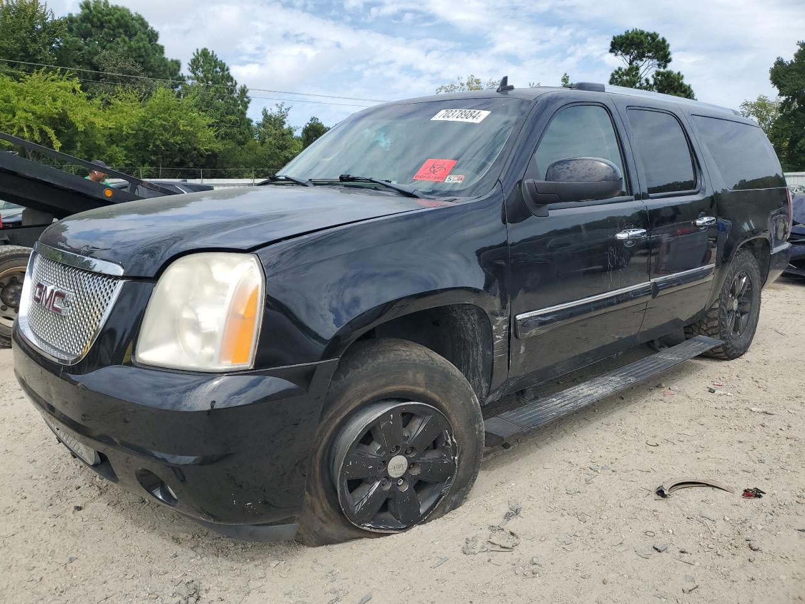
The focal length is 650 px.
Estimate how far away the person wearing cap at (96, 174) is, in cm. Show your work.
Opposite edges: (100, 160), (94, 181)
True size ≈ 24.7 cm
Apparent size = sqrt((100 - 94)^2 + (181 - 160)^2) = 22 px
Depth = focal length * true size / apparent size = 650 * 24.7 / 22 = 729.8 cm
